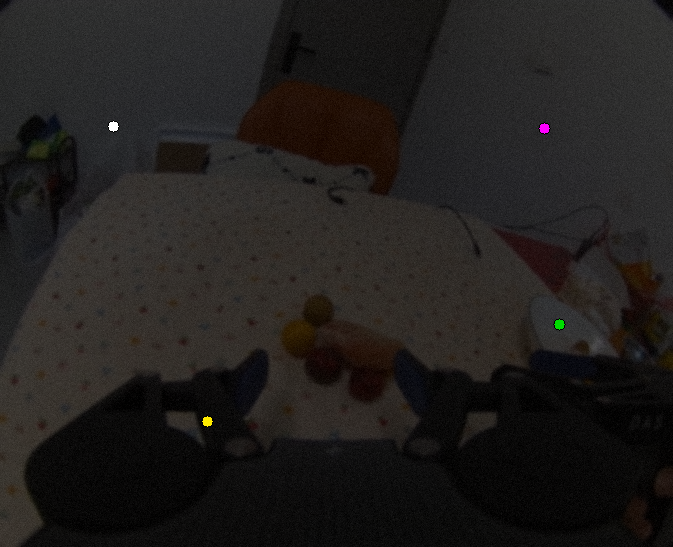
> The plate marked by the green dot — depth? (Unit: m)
I'd say 0.348 m.
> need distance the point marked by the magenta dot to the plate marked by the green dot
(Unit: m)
Estimated: 0.948 m.
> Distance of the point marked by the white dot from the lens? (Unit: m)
The camera is 1.188 m from the point marked by the white dot.
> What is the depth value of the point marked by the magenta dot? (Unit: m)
0.872 m or so.
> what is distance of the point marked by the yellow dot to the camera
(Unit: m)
0.068 m.
